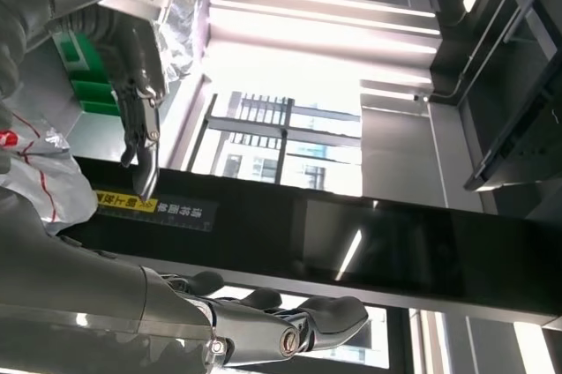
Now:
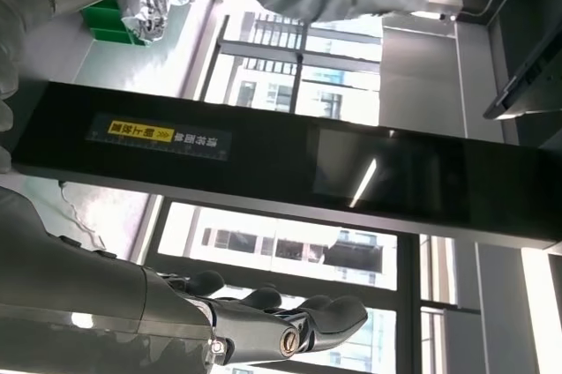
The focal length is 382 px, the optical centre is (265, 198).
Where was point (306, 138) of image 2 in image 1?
[292, 208]
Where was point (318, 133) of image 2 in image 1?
[305, 204]
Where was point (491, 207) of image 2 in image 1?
[486, 280]
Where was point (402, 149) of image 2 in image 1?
[387, 220]
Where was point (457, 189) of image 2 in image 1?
[449, 260]
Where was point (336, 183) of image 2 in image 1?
[321, 254]
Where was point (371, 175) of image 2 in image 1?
[357, 247]
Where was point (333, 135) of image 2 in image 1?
[318, 206]
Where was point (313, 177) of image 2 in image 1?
[298, 249]
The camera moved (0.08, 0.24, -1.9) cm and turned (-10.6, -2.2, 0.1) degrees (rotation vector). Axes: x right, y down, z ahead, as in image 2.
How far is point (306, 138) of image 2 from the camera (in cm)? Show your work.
Same point in image 1: (292, 208)
Lens distortion: small
With the camera's turn undone = (292, 208) rotated by (10.6, 2.2, -0.1) degrees = (307, 137)
Parallax in x = 307 - 306 = 1 px, too small to triangulate
Estimated depth ~ 58.3 cm
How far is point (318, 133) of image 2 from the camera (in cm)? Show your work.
Same point in image 1: (305, 204)
Lens distortion: small
With the camera's turn undone = (305, 204) rotated by (10.6, 2.2, -0.1) degrees = (321, 132)
Parallax in x = 321 - 318 = 3 px, too small to triangulate
Estimated depth ~ 58.6 cm
